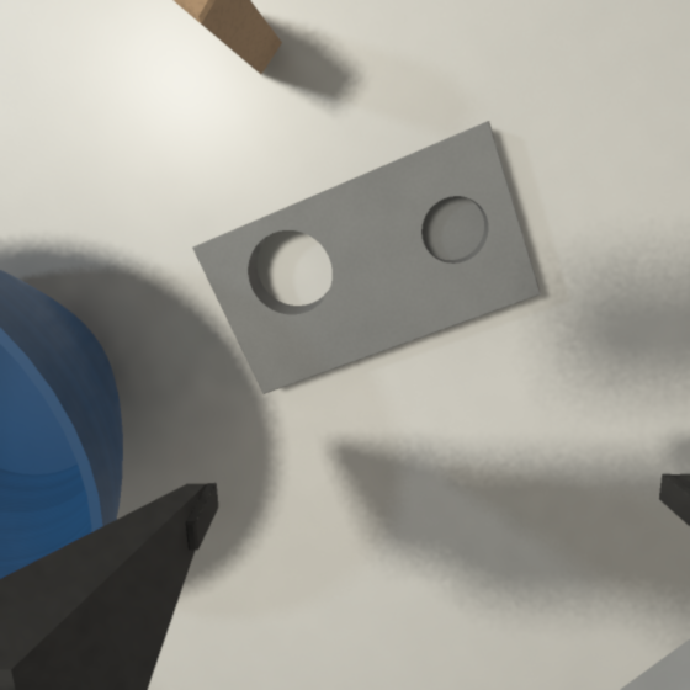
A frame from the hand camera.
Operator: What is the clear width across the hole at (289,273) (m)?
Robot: 0.026
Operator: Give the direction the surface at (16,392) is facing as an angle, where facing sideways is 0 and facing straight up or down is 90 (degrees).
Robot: 90
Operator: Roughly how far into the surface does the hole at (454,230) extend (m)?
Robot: 0.006
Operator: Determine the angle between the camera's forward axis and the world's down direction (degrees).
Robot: 19
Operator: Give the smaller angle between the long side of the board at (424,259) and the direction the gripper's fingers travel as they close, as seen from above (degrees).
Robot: 20
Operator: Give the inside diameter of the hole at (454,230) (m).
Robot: 0.019
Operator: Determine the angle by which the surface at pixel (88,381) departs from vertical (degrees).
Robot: 21
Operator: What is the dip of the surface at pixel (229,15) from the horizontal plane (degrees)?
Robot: 90
